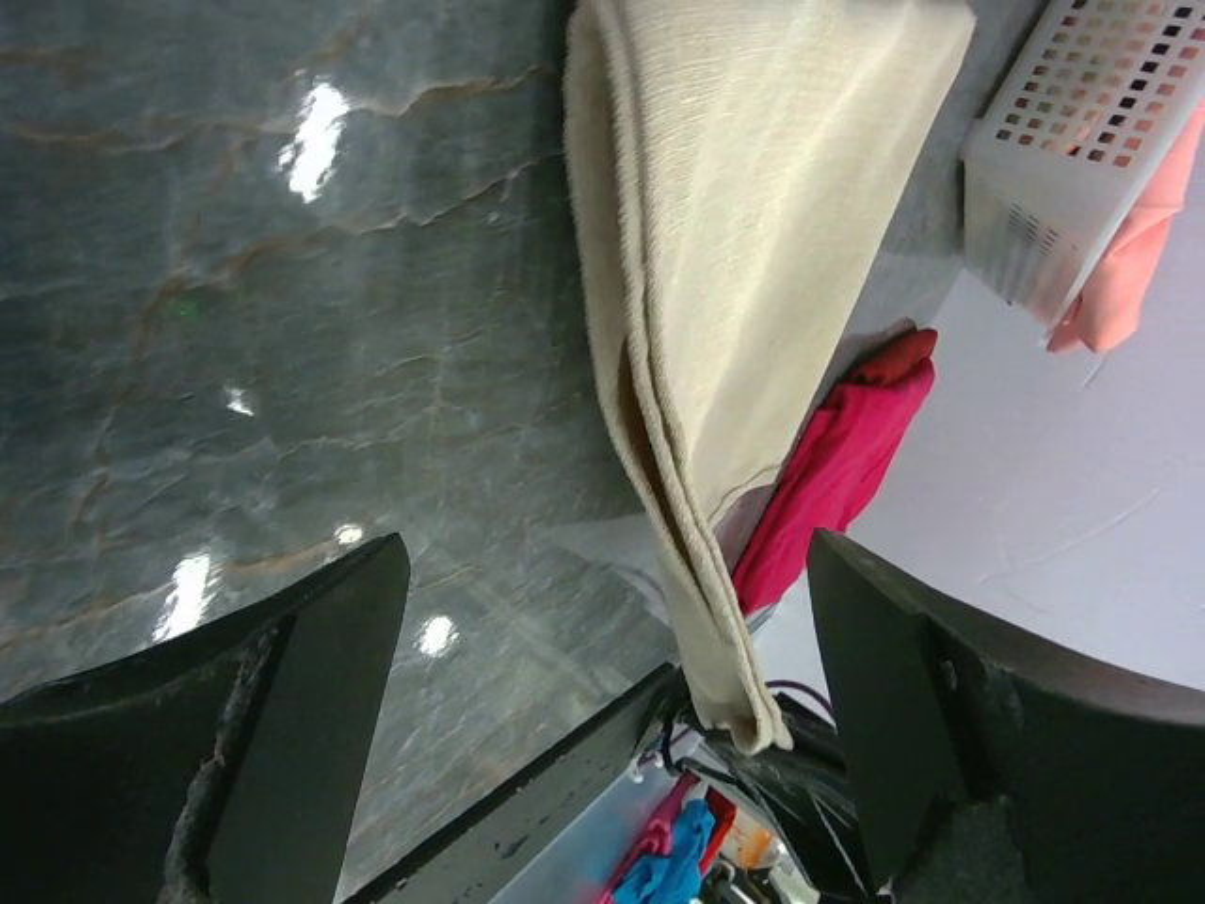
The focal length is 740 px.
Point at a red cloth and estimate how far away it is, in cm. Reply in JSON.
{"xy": [835, 471], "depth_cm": 56.8}
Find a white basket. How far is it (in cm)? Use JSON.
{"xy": [1102, 89], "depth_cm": 42.2}
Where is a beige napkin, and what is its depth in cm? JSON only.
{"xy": [742, 136], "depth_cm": 19.0}
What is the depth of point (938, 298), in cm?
73.4
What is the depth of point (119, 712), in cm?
6.3
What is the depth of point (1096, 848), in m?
0.062
